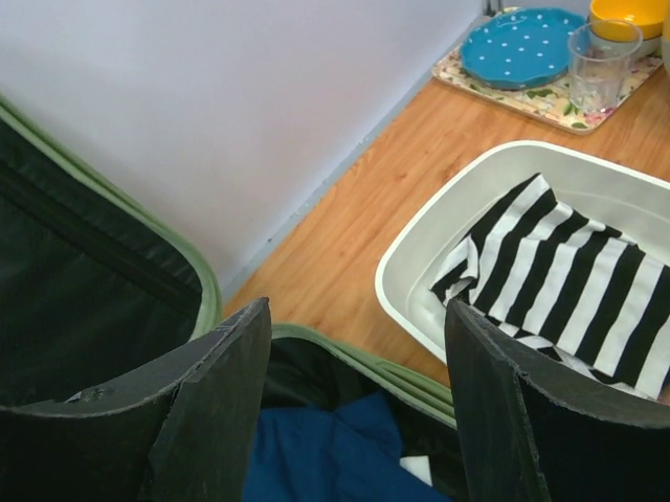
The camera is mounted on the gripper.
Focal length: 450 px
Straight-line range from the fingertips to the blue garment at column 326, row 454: 0.296 metres.
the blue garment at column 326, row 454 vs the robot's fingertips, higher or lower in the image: Lower.
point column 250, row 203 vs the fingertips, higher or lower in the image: Higher.
